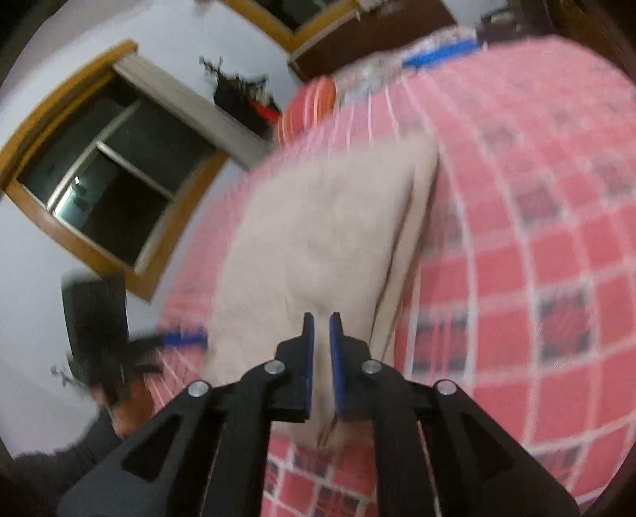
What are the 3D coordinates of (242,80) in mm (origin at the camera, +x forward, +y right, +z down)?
(1859, -786, -1864)

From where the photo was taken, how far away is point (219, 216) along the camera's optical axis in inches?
34.15

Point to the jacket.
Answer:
[318,239]

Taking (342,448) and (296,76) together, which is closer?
(342,448)

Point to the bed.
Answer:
[537,239]

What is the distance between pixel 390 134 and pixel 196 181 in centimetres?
196.3

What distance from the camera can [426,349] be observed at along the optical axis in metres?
0.16

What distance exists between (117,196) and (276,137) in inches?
52.85

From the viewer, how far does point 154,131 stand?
156.3 cm

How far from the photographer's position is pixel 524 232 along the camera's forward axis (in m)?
0.13

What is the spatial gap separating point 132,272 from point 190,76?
6.575 ft

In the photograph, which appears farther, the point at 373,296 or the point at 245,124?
the point at 245,124

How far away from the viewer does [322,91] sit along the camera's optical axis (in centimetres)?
121.0

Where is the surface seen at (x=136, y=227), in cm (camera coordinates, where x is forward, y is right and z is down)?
(147.1, -140.7, -28.5)

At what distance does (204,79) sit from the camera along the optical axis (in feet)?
5.83

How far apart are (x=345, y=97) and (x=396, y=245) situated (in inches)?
69.54

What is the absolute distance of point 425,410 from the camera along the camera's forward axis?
6.6cm

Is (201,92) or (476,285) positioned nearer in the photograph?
(476,285)

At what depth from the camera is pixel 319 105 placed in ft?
3.78

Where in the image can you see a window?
[103,179]
